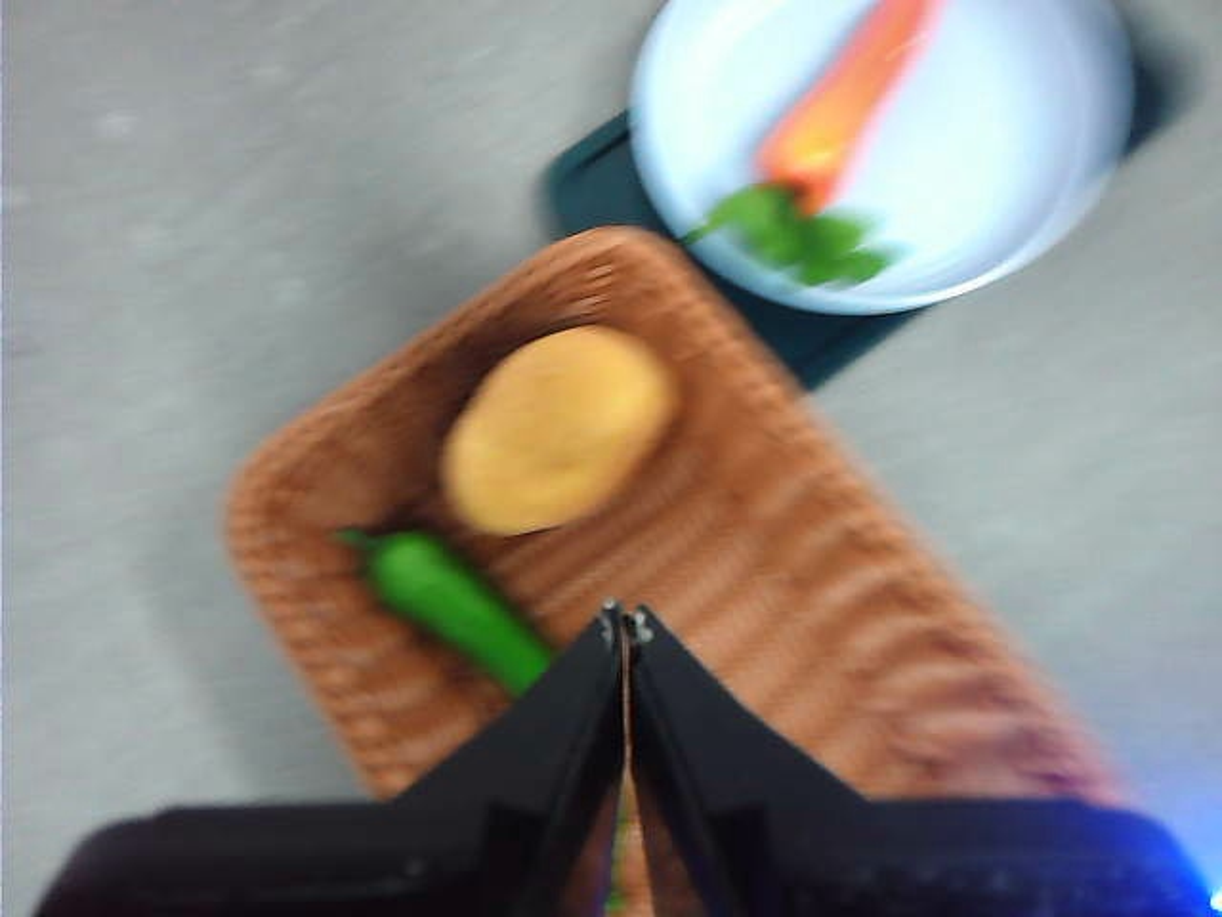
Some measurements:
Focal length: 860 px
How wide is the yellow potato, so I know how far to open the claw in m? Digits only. 0.064
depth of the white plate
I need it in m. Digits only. 0.399
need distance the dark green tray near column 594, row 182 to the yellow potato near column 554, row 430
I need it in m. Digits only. 0.157
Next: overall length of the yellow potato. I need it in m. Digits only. 0.095
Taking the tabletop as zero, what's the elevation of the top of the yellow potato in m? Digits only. 0.071
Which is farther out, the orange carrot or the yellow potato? orange carrot
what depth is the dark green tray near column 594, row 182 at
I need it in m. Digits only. 0.410
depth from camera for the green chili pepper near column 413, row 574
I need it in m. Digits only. 0.331
